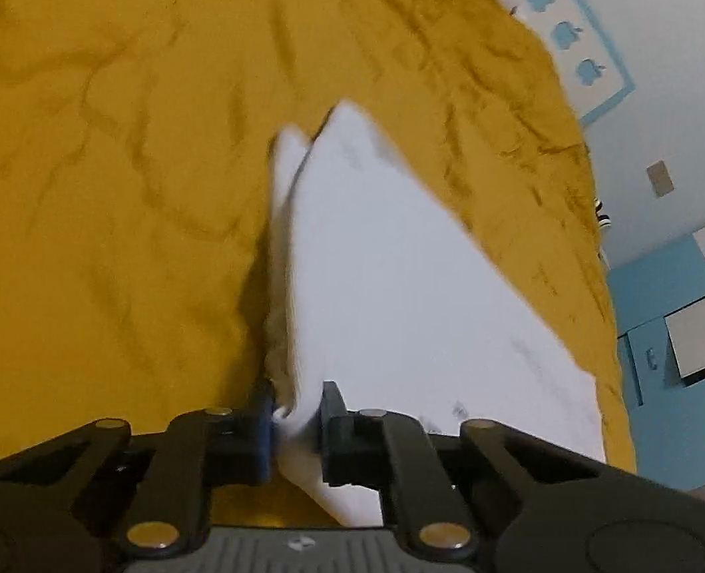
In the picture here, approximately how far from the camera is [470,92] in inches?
35.50

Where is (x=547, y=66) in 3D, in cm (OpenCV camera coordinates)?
(62.1, -66.8, 134.1)

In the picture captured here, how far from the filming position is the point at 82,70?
197 millimetres

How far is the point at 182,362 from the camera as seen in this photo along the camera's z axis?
0.179m

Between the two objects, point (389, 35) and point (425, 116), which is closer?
point (425, 116)

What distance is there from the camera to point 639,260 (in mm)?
2125

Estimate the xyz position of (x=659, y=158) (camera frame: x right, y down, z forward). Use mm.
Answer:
(1358, -537, 1810)

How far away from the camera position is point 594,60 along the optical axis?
1.581 metres

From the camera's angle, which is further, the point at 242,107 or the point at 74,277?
the point at 242,107

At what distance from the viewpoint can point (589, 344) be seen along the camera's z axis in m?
0.767

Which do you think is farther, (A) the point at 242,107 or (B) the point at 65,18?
(A) the point at 242,107

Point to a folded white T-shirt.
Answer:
(383, 286)

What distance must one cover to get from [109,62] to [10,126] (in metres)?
0.080

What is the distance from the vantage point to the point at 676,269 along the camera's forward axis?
192.1 centimetres

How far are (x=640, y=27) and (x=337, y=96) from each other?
177.3 cm

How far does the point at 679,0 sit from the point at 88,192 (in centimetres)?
210.5

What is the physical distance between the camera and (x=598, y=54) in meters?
1.562

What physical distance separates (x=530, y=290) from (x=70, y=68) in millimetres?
549
